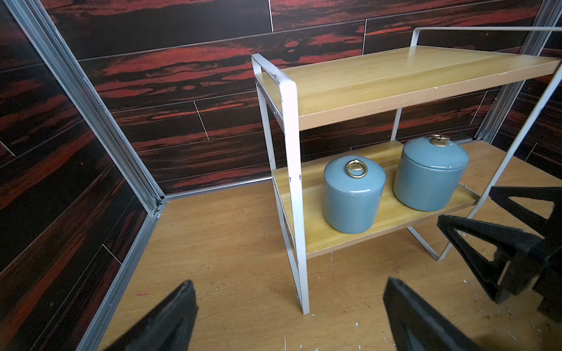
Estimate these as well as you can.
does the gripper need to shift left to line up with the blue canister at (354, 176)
no
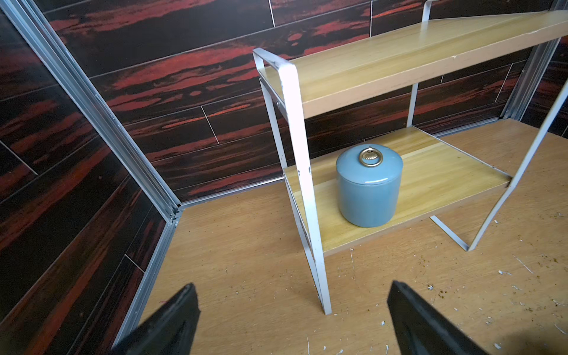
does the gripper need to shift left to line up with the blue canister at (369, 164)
no
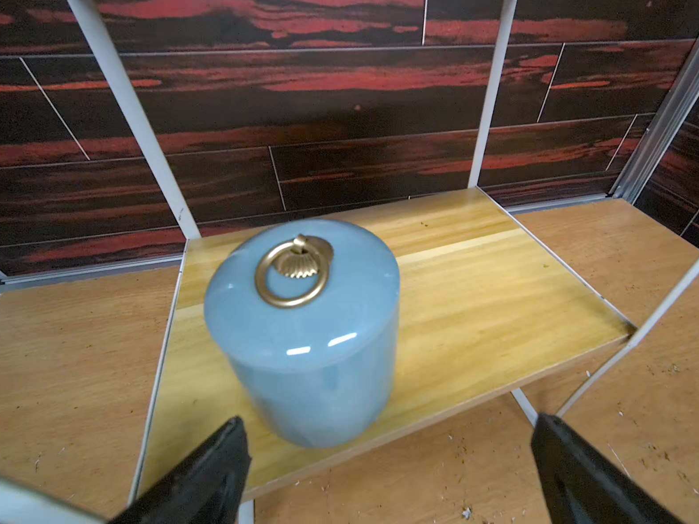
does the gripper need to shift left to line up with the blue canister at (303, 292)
yes
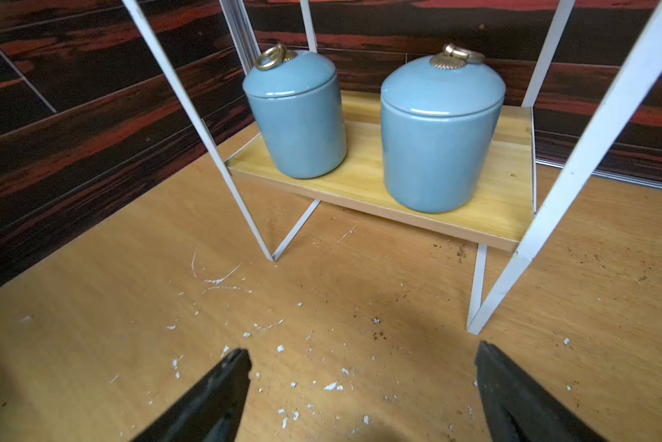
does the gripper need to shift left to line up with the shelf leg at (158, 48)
yes
